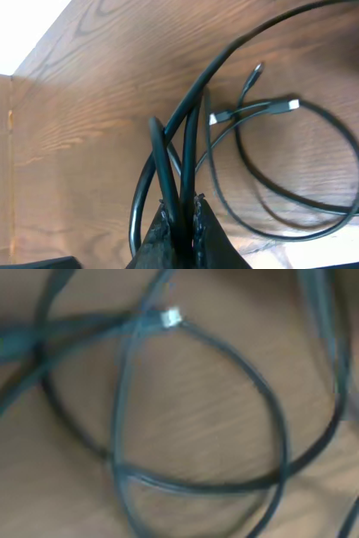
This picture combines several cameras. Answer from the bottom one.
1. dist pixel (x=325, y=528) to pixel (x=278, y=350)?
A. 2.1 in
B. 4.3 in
B
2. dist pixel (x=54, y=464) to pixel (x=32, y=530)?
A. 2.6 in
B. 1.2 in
B
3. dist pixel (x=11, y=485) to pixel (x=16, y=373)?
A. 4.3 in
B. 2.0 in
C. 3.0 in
B
